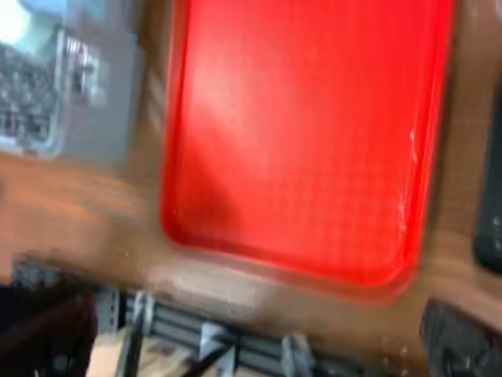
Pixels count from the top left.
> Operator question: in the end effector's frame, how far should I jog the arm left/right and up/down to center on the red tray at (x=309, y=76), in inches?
The gripper should go 2.1in to the right and 1.1in up.
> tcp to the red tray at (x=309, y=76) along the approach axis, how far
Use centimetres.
31.2cm from the fingertips.
